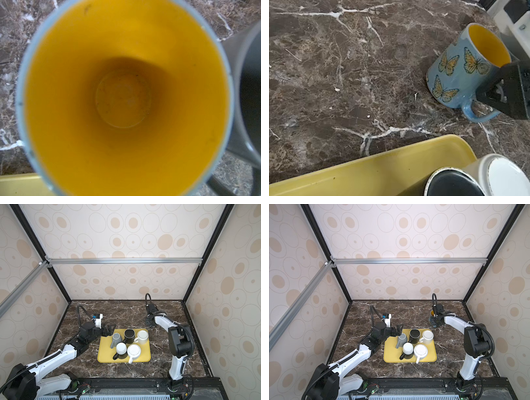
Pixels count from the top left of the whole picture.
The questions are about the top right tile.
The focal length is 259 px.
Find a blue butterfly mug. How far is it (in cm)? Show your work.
Pixel: (464, 71)
Edges: (449, 107), (504, 45)
Size in the image = sqrt((504 - 449)**2 + (107 - 45)**2) = 83 px
Physical size ~ 13.0 cm
Depth = focal length * physical size / size in the image = 259 * 13.0 / 83 = 40.6 cm
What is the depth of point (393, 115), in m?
0.388
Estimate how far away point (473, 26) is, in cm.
41.3
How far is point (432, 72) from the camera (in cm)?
44.0
